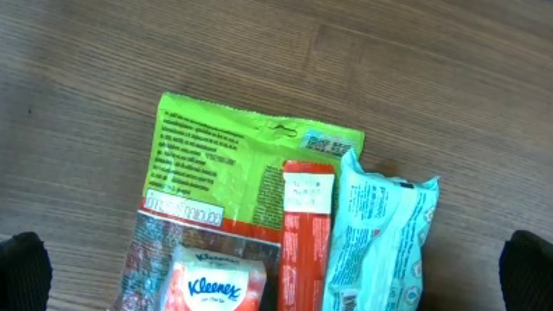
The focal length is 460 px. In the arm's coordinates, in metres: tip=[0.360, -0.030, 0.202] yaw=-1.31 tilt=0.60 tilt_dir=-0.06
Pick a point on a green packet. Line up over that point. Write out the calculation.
Green packet: pixel (210, 208)
Spot straight below the gripper: (209, 184)
Error right in the picture: about 0.000 m
Error up in the picture: about -0.015 m
Picture right, in the arm's axes = (cos(yaw), sin(yaw)) = (cos(-1.31), sin(-1.31)) = (0.258, -0.966)
Picture up, in the arm's axes = (-sin(yaw), cos(yaw)) = (0.966, 0.258)
Move = error right * picture right + error up * picture up = 0.000 * (0.258, -0.966) + (-0.015) * (0.966, 0.258) = (-0.014, -0.004) m
Target = tip + move = (0.360, -0.030) + (-0.014, -0.004) = (0.346, -0.034) m
Length of the move = sqrt((-0.014)^2 + (-0.004)^2) = 0.015 m
Lined up before the move (within 0.02 m)? 0.015 < 0.02, so yes
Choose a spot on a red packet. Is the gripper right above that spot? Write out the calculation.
Red packet: pixel (309, 177)
Spot straight below the gripper: (209, 184)
Error right in the picture: about 0.062 m
Error up in the picture: about 0.004 m
Picture right, in the arm's axes = (cos(yaw), sin(yaw)) = (cos(-1.31), sin(-1.31)) = (0.258, -0.966)
Picture up, in the arm's axes = (-sin(yaw), cos(yaw)) = (0.966, 0.258)
Move = error right * picture right + error up * picture up = 0.062 * (0.258, -0.966) + 0.004 * (0.966, 0.258) = (0.020, -0.059) m
Target = tip + move = (0.360, -0.030) + (0.020, -0.059) = (0.380, -0.089) m
Length of the move = sqrt(0.020^2 + (-0.059)^2) = 0.062 m
Lined up (within 0.02 m)? 0.062 >= 0.02, so no
